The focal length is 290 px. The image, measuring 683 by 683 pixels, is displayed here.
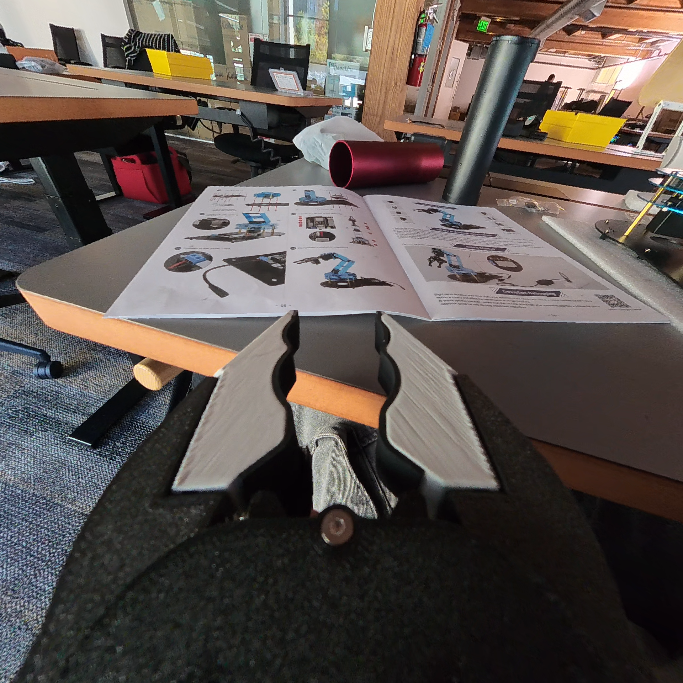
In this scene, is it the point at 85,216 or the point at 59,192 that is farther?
the point at 85,216

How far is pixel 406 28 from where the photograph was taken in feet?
6.26

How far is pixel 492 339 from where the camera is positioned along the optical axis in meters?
0.20

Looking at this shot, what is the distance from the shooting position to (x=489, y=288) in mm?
246

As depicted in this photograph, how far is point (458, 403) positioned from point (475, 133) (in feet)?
1.47

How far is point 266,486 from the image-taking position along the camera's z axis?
0.07 m

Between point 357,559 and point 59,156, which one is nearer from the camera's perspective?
point 357,559

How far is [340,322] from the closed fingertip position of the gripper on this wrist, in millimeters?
39

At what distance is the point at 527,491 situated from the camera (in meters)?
0.06

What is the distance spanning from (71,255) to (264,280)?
150 millimetres

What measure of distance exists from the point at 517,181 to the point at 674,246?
35.8 centimetres

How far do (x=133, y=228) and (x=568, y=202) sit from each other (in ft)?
2.24

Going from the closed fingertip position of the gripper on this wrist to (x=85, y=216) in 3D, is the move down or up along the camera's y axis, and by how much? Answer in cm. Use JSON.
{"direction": "up", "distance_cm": 26.3}

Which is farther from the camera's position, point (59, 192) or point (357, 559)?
point (59, 192)

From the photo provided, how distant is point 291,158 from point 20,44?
168.5cm

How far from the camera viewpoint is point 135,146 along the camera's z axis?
2.10 meters

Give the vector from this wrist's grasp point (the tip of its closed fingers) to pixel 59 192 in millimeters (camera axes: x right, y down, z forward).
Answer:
(-572, -288, 429)

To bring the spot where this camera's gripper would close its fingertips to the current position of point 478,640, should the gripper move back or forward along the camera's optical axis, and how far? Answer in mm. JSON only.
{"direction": "back", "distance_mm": 113}

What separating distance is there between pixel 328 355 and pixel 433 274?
138mm

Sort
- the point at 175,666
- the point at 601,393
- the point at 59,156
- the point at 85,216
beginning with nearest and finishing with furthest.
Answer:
the point at 175,666
the point at 601,393
the point at 59,156
the point at 85,216

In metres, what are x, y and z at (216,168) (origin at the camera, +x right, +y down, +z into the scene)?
(-1.353, -1.878, 3.110)

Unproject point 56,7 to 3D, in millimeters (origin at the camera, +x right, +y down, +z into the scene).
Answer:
(-3597, -4212, 3615)

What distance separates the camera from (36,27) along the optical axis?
12.465 feet

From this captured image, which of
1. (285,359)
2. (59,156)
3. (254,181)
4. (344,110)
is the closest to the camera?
(285,359)

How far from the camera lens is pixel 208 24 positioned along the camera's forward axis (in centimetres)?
338.9

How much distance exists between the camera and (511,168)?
1.17 meters

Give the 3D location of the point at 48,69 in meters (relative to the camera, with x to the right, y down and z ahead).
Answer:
(-1.629, -1.513, 1.594)
